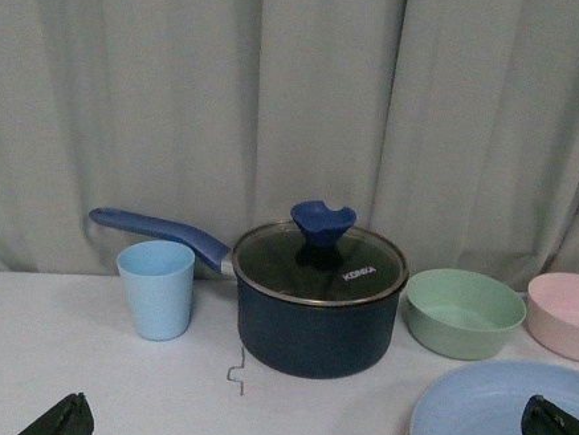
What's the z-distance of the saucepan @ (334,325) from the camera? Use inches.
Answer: Its depth is about 18.4 in.
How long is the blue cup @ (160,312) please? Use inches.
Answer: I'd guess 4.1 in.
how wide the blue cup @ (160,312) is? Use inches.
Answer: 2.6 in or so.
